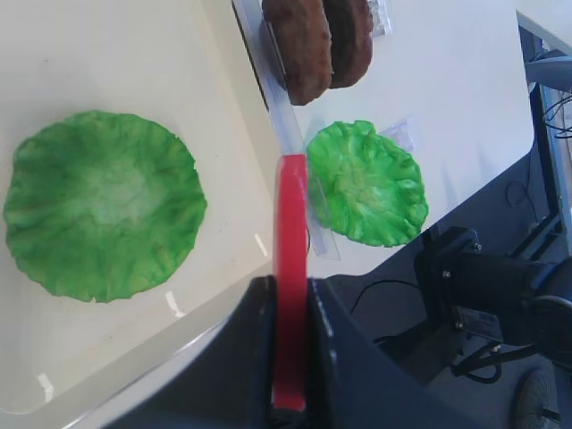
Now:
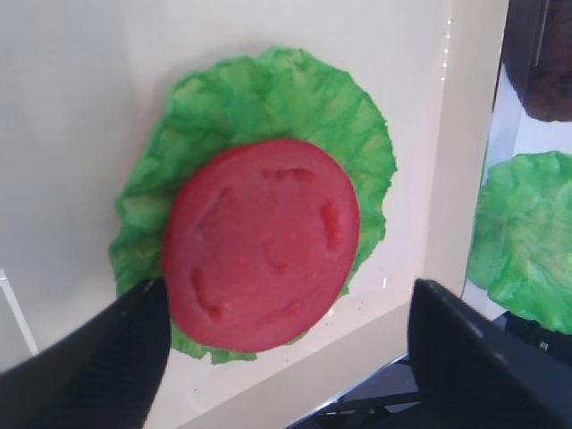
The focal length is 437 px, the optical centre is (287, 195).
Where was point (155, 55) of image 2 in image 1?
[12, 136]
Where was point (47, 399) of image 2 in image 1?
on the gripper
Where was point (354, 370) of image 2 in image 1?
[232, 306]
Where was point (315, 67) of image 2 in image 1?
[105, 117]
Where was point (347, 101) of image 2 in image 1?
[141, 129]
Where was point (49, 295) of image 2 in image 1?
out of view
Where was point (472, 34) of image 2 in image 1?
[235, 67]
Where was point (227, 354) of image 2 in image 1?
[105, 295]
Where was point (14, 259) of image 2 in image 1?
out of view
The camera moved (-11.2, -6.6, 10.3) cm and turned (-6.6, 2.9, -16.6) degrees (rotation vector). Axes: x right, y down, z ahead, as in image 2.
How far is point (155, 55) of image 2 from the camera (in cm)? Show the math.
Same point in image 1: (12, 136)
Lens distortion: small
With the camera's turn undone = (12, 136) rotated by (6.6, -2.9, 16.6) degrees = (8, -4)
Parallax in x = 8 − 155 = -147 px
Pixels from centre = 8 − 287 = -279 px
Depth = (focal length × move right − pixels from centre × move ahead) / parallax = (437 × (-11.2) − (-279) × 10.3) / (-147) = (-4894.4 − (-2873.7)) / (-147) = -2020.7 / (-147) = 13.7 cm
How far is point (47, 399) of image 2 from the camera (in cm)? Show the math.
Same point in image 1: it moves with the camera, so can't triangulate
Estimated depth ≈ 6.4 cm
